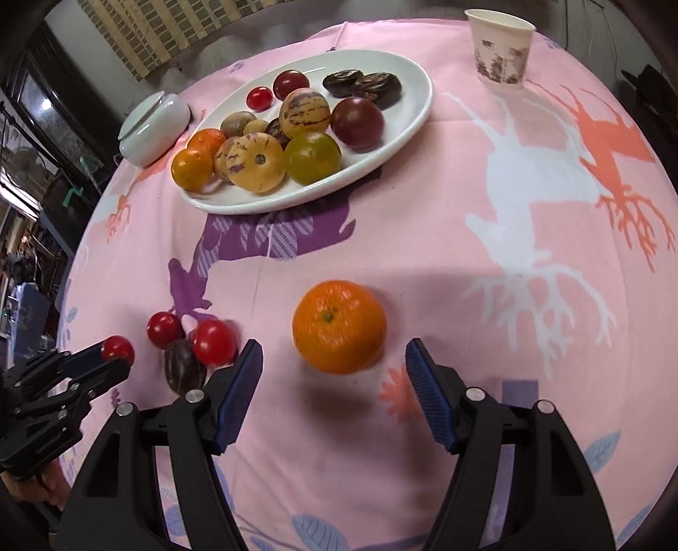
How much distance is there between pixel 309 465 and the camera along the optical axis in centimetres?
12.1

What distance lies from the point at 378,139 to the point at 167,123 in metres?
0.338

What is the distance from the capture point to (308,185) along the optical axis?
6.30 inches

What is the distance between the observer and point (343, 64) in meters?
0.231

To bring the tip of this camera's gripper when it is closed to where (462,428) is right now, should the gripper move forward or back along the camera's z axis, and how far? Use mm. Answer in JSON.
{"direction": "back", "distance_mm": 67}

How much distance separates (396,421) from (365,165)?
14.3 cm

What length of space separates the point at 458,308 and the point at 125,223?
40.0 centimetres

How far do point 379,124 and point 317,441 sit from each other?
0.678 ft

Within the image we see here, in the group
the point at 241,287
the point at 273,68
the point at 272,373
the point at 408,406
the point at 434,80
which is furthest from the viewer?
the point at 273,68

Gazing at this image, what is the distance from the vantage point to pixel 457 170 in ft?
0.523

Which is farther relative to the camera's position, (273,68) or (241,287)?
(273,68)

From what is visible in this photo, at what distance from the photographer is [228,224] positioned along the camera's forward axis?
19.6 cm

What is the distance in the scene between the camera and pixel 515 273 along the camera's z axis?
125 millimetres

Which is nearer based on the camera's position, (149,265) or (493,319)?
(493,319)

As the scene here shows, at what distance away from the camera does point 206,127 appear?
0.244 metres

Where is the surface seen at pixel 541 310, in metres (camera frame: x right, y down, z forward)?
(0.116, 0.019, 0.112)

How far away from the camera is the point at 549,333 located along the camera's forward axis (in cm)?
10.6

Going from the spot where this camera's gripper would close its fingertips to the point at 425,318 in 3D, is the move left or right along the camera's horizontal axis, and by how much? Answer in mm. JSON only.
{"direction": "right", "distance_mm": 47}

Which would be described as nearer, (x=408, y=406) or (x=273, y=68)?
(x=408, y=406)

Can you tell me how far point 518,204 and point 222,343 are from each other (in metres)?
0.209

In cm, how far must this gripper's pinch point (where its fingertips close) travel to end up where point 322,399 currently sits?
3.4

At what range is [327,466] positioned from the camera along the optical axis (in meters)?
0.118

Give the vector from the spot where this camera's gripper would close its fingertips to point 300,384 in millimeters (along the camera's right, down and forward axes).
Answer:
(-22, 25, 11)

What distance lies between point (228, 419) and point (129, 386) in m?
0.209

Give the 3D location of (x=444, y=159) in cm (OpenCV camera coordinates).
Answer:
(8.0, -8.6, 16.6)

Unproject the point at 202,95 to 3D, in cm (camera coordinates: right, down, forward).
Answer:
(-24.6, -33.5, 34.6)

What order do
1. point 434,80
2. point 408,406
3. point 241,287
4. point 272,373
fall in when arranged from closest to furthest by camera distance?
point 408,406 → point 272,373 → point 241,287 → point 434,80
